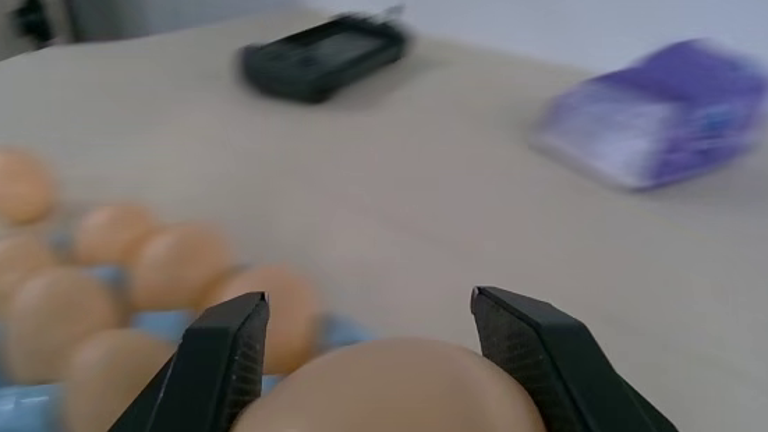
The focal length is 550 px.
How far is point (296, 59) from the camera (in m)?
0.48
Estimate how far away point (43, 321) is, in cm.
18.7
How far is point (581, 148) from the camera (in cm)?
38.8
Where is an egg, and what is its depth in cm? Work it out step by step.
Pixel: (63, 307)
Edges: (4, 366), (97, 280)
Size in pixels = √((97 - 4)² + (366 - 280)²) = 127 px
Physical size ≈ 4.1 cm
Distance = focal length × physical size / size in pixels = 550 × 4.1 / 127 = 17.8 cm
